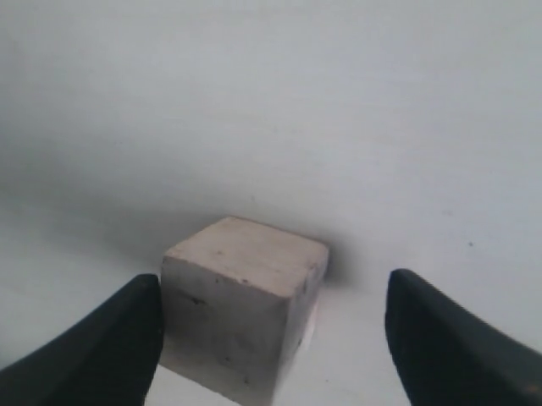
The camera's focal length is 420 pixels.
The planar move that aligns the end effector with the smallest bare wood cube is 0.3in left and 0.5in up.
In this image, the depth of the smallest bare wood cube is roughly 4.2in.
